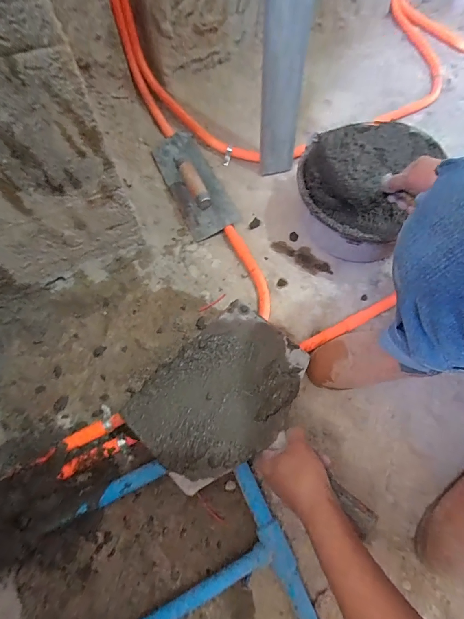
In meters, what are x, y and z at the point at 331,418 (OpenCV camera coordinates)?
(0.170, 0.185, 0.540)

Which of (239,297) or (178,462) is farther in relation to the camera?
(239,297)

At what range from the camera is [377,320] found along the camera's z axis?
1.994 ft

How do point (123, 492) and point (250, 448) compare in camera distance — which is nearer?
point (250, 448)

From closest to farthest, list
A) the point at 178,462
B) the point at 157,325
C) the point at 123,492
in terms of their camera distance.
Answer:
the point at 178,462 → the point at 123,492 → the point at 157,325

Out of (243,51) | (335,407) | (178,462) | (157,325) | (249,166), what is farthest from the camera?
(243,51)

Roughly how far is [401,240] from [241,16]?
868 millimetres

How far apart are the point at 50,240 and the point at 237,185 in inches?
16.53

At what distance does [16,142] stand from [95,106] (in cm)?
50.5

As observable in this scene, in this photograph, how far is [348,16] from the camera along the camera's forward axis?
896mm

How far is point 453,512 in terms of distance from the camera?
456 millimetres

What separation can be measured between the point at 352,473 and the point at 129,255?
1.789 ft

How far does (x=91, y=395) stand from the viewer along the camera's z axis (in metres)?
0.546

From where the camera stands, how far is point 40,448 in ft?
1.609

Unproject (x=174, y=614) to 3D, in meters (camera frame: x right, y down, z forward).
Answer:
(-0.074, 0.394, 0.411)

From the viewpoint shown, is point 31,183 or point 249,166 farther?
point 249,166

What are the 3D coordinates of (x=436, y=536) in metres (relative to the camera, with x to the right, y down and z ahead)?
(0.282, 0.312, 0.438)

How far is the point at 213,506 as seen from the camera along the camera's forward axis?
483mm

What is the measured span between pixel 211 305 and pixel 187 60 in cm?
64.5

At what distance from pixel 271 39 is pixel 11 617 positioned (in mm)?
913

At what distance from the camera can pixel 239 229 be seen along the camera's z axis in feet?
2.225

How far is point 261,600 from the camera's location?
1.438ft

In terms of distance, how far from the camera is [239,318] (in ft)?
1.640
